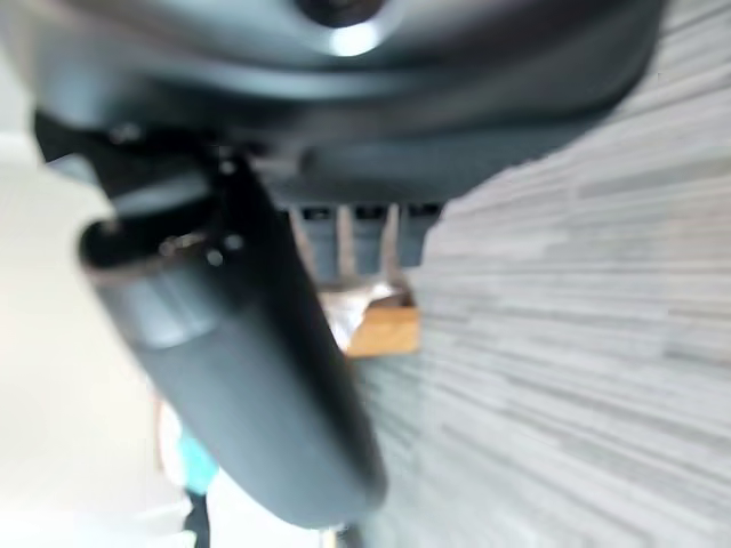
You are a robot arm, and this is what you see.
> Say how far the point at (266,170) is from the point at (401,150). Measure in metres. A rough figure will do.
0.03 m
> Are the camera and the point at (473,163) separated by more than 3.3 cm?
yes
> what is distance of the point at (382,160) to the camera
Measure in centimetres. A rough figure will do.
7 cm
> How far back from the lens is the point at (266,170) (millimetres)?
73 mm
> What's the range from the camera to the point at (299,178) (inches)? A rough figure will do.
3 in
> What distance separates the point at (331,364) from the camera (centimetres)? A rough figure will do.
7 cm
